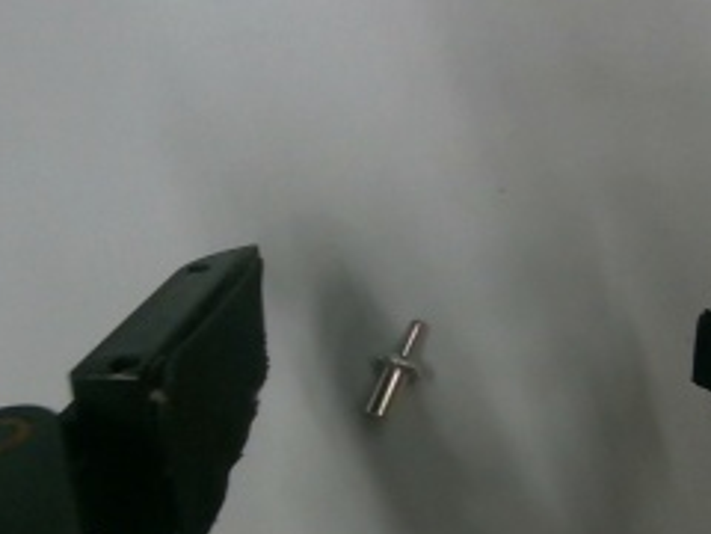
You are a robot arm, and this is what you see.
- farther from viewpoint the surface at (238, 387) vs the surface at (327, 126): the surface at (327, 126)
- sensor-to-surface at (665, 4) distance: 11.7 centimetres
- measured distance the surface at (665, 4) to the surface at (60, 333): 13.3 centimetres
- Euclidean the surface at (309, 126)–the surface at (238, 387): 5.7 centimetres
